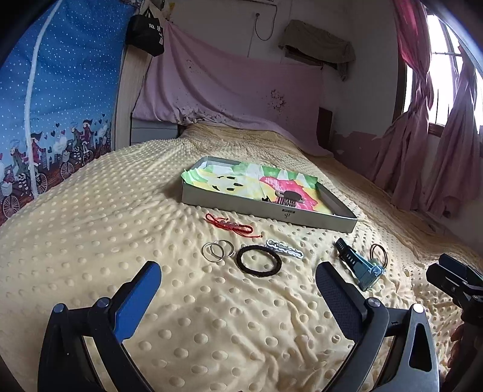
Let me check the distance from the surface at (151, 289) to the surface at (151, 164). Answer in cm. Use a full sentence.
In the real scene, the surface at (151, 289) and the surface at (151, 164) are separated by 39.1 cm, point to point.

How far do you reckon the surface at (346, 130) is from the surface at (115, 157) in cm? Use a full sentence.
A string stretched from the surface at (346, 130) to the surface at (115, 157) would measure 186.4 cm.

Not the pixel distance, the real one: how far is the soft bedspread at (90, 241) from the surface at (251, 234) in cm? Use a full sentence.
Between the soft bedspread at (90, 241) and the surface at (251, 234), the distance is 21.5 cm.

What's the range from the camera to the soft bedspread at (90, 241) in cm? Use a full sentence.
The range from the camera to the soft bedspread at (90, 241) is 16.4 cm.

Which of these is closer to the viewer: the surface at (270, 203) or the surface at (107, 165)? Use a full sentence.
Between the surface at (107, 165) and the surface at (270, 203), the nearer to the camera turns out to be the surface at (270, 203).

